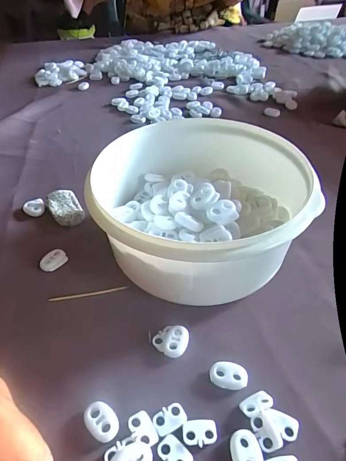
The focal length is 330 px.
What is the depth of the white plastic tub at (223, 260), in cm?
26.1
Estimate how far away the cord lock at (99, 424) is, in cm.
18.5
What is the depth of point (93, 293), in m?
0.249
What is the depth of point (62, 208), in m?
0.309
